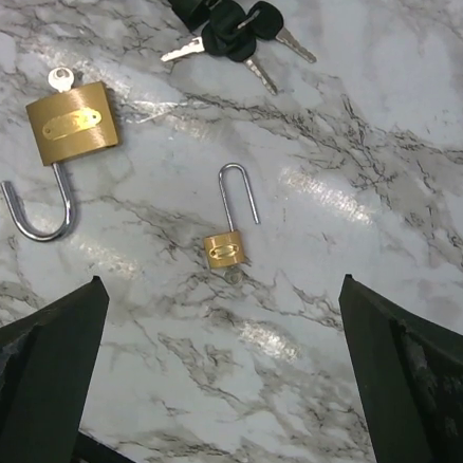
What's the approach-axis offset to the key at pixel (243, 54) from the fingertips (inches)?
9.3 inches
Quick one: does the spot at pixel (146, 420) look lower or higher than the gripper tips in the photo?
lower
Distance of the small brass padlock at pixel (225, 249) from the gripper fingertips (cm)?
18.4 centimeters
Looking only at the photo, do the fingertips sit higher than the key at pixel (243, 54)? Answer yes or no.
no
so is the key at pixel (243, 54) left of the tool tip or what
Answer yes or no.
no
